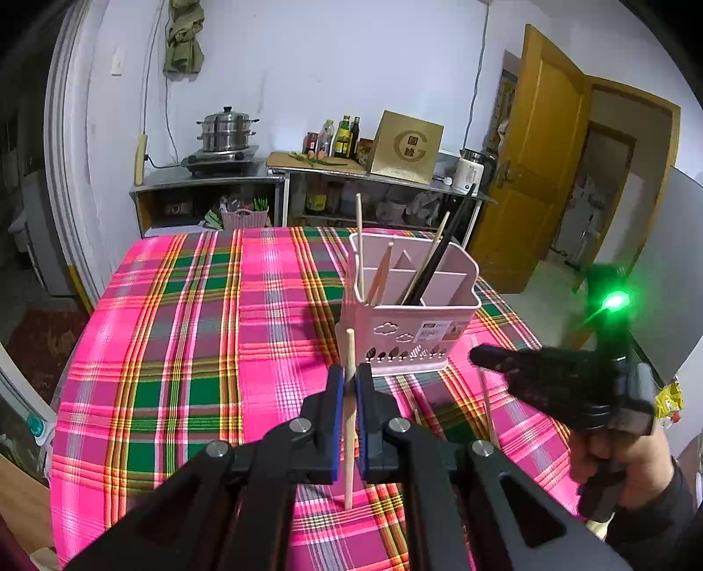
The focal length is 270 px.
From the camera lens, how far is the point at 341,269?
49.6cm

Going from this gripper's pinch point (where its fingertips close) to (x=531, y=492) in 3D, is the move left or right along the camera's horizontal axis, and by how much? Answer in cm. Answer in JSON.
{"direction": "right", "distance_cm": 4.7}

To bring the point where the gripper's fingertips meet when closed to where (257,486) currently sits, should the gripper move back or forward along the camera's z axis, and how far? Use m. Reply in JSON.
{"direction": "back", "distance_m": 0.078}

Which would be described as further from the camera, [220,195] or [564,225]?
[564,225]

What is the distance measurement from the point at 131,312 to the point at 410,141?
1.176 m

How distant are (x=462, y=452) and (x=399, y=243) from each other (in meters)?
0.278

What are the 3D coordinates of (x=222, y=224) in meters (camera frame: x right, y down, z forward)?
(-0.581, -0.359, 1.125)

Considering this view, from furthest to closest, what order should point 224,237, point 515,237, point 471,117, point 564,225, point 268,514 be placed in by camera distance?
1. point 564,225
2. point 515,237
3. point 471,117
4. point 224,237
5. point 268,514

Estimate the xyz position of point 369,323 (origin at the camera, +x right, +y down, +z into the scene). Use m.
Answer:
(0.022, 0.022, 0.266)

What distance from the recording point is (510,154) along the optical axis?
1160 mm

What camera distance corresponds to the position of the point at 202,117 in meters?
1.086

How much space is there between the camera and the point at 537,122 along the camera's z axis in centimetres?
102.6

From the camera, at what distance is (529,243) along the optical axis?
1.637 metres

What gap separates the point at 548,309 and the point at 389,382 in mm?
2313

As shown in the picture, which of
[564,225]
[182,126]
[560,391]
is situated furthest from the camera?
[564,225]

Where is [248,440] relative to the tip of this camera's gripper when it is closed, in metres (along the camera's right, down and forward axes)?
(-0.098, 0.102, 0.099)

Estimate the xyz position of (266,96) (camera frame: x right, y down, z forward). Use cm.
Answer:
(-44.2, -111.6, 110.8)

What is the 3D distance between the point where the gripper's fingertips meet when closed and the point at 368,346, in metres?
0.160

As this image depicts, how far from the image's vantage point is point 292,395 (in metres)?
0.280

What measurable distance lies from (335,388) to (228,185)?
1269mm

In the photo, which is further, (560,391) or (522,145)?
(522,145)

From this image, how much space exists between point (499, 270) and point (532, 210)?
507 mm

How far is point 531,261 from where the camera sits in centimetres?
177.5

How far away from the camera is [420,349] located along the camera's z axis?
0.308 meters

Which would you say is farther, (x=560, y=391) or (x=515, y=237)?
(x=515, y=237)

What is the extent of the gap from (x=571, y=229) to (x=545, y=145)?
7.901ft

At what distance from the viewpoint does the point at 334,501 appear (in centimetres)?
19.7
